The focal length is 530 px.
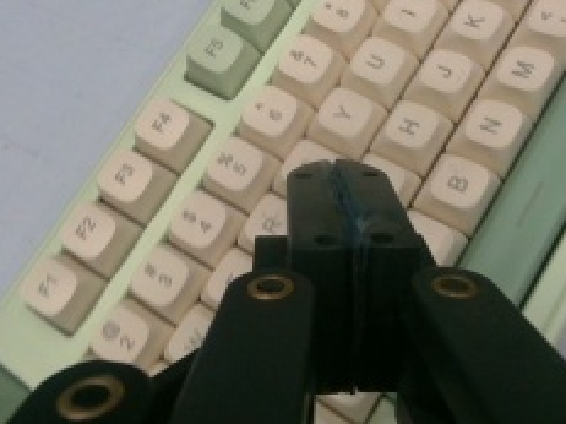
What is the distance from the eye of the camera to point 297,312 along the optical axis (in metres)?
0.07

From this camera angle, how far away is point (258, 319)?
0.242 feet

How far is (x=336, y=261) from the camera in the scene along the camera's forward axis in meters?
0.09

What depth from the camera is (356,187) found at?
115 mm

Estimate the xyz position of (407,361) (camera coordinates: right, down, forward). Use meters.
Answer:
(0.021, 0.025, 0.088)

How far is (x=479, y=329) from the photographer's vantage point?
7.1cm

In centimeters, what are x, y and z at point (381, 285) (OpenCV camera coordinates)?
(1.7, 1.3, 8.9)

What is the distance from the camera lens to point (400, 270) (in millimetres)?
89

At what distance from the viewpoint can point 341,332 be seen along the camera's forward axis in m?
0.09

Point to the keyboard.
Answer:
(471, 104)

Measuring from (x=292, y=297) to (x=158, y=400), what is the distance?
0.079 feet

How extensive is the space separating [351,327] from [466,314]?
0.079 ft

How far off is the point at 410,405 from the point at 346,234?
3.1cm

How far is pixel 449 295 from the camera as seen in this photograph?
0.08 meters

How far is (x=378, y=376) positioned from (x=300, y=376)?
3.6 centimetres
